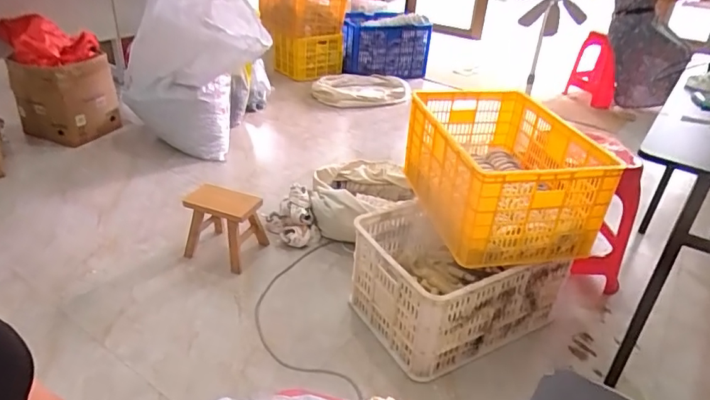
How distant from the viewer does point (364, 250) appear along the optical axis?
62.15 inches

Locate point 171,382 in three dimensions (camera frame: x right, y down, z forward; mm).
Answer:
(-508, 504, 1383)

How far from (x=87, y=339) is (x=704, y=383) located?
1.89 m

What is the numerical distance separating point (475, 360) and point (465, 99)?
0.89 meters

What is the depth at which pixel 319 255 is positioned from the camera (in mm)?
1917

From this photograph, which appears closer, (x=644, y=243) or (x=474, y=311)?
(x=474, y=311)

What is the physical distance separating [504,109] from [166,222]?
142.7 cm

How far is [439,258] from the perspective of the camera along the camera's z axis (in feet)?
5.54

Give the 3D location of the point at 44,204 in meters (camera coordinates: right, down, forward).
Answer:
(-1.287, 0.017, 2.071)

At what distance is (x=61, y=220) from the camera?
200.7cm

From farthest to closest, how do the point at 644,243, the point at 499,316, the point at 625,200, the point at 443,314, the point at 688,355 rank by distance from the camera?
the point at 644,243, the point at 625,200, the point at 688,355, the point at 499,316, the point at 443,314

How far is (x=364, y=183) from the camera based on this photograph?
223.8 cm

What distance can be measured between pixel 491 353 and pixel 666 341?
25.55 inches

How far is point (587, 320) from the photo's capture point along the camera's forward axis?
1.73 metres

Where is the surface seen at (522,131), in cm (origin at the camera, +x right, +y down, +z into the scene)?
(61.2, -25.1, 182.2)

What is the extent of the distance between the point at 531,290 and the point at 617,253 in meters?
0.54

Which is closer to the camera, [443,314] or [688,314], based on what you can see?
[443,314]

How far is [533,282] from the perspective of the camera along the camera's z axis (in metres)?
1.49

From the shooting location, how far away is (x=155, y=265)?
69.62 inches

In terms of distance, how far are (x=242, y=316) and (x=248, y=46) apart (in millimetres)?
1419

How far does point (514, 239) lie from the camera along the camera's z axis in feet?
4.48

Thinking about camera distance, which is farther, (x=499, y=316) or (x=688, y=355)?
(x=688, y=355)

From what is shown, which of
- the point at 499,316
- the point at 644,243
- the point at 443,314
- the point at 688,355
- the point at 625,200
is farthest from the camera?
the point at 644,243
